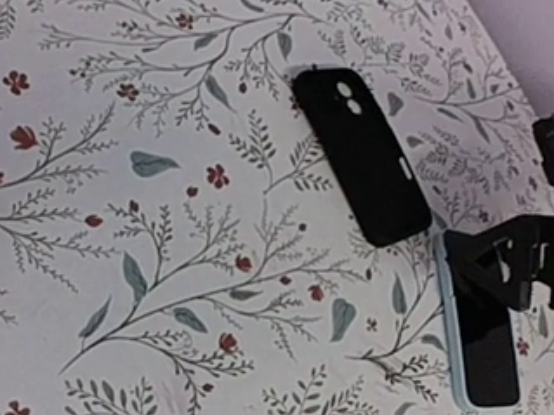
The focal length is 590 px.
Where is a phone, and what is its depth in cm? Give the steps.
Pixel: (356, 139)
Endpoints: (322, 70), (406, 238)
Apparent size = √((406 - 322)² + (238 - 70)²) = 188 px
Actual size ≈ 15.3 cm
Depth = focal length · actual size / apparent size = 590 · 15.3 / 188 = 48.0 cm
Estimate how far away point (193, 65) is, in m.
0.410
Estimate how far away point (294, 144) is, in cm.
43.1
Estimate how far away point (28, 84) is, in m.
0.336
